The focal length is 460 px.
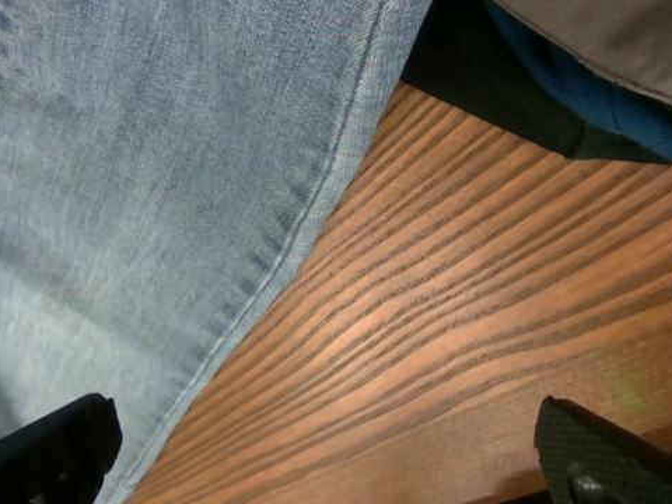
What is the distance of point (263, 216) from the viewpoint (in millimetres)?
190

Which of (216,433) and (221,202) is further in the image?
(216,433)

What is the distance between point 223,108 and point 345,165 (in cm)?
5.2

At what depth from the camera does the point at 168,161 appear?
0.18m

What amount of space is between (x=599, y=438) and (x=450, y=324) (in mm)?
129

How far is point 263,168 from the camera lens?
0.18 metres

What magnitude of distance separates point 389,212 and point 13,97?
6.28 inches

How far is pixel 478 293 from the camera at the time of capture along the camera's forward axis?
19.1 centimetres

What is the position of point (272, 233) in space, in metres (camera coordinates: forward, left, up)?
(0.194, 0.027, 0.008)

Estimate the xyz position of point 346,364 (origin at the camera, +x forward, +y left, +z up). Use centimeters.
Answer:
(23.4, -0.5, -5.8)

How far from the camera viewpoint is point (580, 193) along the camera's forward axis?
0.519ft

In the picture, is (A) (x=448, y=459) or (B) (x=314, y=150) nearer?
(B) (x=314, y=150)

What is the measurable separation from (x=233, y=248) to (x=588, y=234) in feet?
0.47

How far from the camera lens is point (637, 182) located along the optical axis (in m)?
0.15

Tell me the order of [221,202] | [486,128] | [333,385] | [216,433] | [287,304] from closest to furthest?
1. [486,128]
2. [221,202]
3. [287,304]
4. [333,385]
5. [216,433]

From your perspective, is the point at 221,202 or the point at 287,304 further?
the point at 287,304

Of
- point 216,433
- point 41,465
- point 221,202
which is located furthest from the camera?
point 216,433

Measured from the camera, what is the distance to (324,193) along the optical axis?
0.568 ft

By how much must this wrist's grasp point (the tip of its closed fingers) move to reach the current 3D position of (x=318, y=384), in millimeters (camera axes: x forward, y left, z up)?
(152, 8, -37)

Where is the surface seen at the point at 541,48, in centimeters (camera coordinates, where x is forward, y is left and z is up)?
(11.6, -5.2, 5.2)

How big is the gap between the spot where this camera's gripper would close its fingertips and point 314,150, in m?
0.10

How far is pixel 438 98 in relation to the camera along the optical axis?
14.6cm

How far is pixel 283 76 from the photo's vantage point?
0.484 feet

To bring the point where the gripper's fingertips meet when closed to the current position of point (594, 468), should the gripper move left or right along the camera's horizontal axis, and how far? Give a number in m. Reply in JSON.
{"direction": "right", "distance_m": 0.046}

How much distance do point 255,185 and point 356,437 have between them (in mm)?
168

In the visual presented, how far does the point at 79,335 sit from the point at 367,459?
0.19 meters

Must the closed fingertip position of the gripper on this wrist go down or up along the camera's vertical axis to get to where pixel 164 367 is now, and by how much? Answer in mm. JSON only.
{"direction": "down", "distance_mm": 34}
